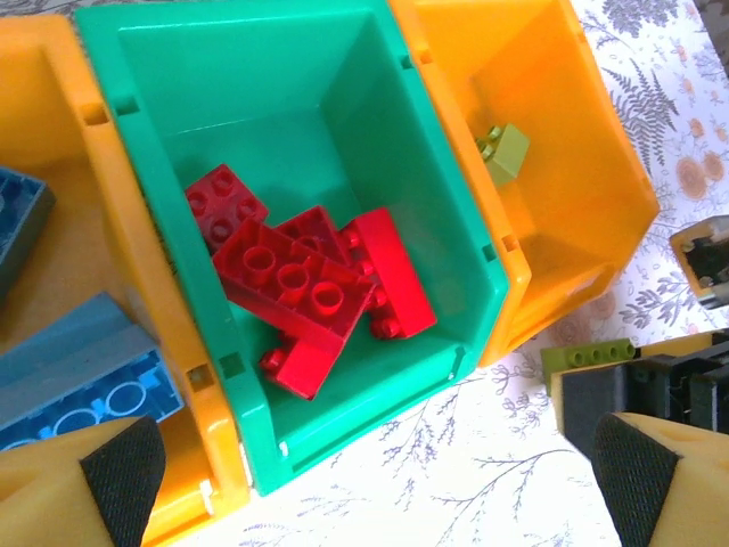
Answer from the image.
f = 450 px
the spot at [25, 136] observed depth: 16.8 centimeters
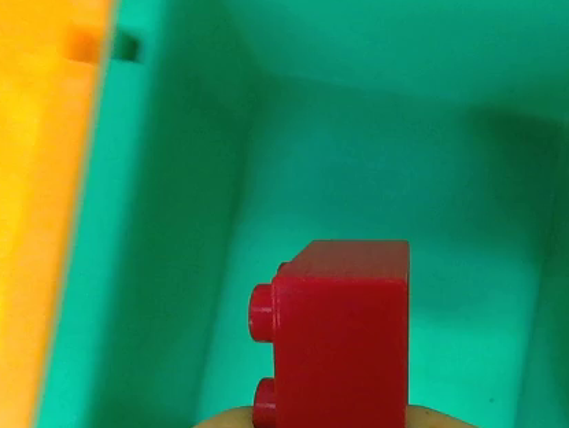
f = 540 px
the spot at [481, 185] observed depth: 16.5 centimeters
